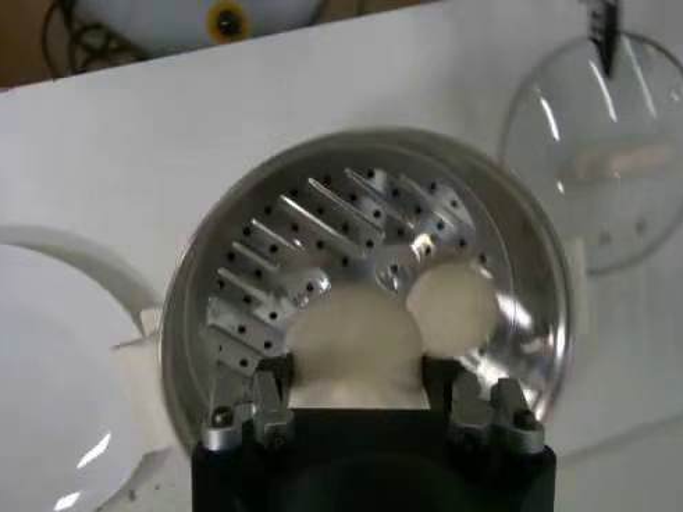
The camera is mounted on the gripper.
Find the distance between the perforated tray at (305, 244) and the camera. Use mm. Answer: 360 mm, roughly.
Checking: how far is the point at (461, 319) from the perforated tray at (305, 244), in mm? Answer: It comes to 134 mm.
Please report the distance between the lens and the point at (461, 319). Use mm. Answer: The camera is 353 mm from the point at (461, 319).
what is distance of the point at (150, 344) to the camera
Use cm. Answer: I'd estimate 30.0 cm.
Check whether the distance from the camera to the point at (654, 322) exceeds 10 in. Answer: yes
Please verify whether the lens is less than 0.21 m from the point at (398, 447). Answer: yes
